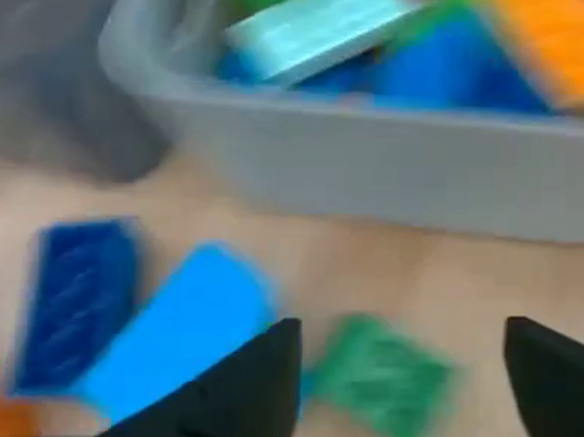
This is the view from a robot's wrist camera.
### Which side of centre would the blue block @ 86,286 appear on in a copy of this photo wrongly mirrored left-to-right once, right or left?
right

### If columns are counted from the image's left edge, is the green block @ 385,379's column number minus the blue block @ 86,286's positive or negative?
positive

